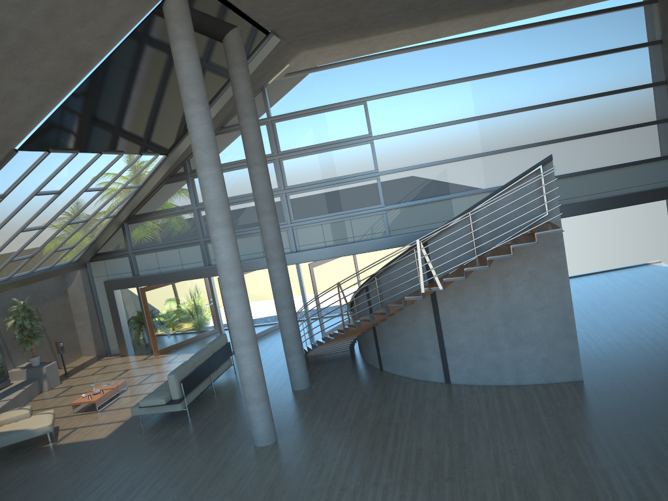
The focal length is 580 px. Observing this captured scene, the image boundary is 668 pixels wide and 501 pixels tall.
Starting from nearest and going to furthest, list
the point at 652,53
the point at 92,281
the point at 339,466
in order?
the point at 339,466 < the point at 652,53 < the point at 92,281

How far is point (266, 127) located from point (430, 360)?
7.56 meters

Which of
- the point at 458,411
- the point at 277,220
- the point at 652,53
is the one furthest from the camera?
the point at 652,53

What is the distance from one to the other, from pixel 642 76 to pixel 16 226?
14542 mm

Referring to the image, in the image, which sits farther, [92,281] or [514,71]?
[92,281]

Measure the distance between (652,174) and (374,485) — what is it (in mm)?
11200

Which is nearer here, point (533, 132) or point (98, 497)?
point (98, 497)

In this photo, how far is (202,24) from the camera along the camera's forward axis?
31.6ft

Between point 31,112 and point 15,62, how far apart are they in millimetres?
1337

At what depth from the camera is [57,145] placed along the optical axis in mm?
9859

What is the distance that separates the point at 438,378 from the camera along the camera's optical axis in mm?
10308

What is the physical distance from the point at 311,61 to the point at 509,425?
10.9m

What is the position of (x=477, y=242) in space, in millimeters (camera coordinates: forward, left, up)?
(9418, -2331, 122)

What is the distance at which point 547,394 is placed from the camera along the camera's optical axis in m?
9.01

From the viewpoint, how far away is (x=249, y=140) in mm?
10757

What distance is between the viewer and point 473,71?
1410 cm

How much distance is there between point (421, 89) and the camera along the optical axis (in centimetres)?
1410

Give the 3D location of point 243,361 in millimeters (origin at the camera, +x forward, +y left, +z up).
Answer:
(8889, 1388, -1699)

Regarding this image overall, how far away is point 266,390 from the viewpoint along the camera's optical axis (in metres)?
9.09

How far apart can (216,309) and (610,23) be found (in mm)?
12268

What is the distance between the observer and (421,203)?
14.4 meters

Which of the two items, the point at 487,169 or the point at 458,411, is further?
the point at 487,169

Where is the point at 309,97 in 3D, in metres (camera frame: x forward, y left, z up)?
(14.47, 0.61, 3.83)
